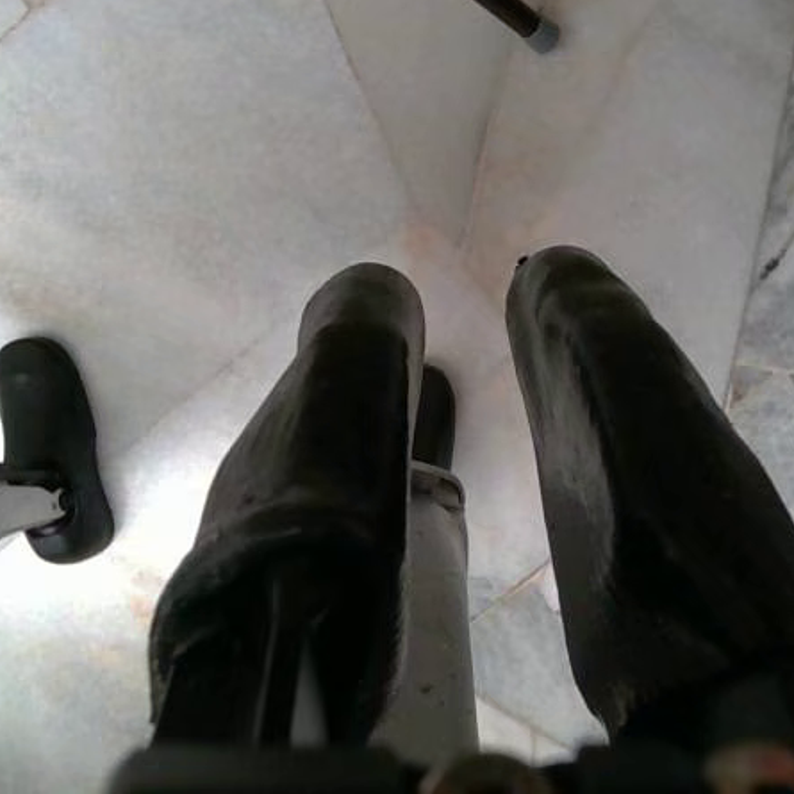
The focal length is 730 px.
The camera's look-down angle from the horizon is 81 deg.
